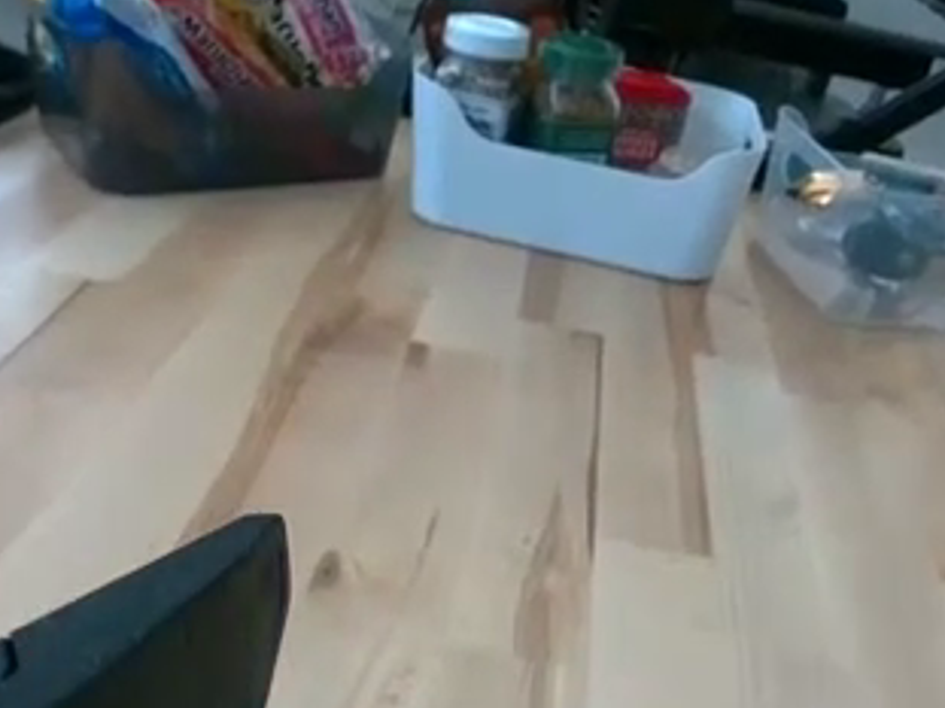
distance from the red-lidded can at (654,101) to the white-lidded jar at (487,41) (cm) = 12
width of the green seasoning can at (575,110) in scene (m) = 0.05
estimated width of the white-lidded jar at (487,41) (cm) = 4
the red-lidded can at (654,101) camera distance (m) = 0.58
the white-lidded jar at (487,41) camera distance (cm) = 51
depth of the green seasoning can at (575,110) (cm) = 52
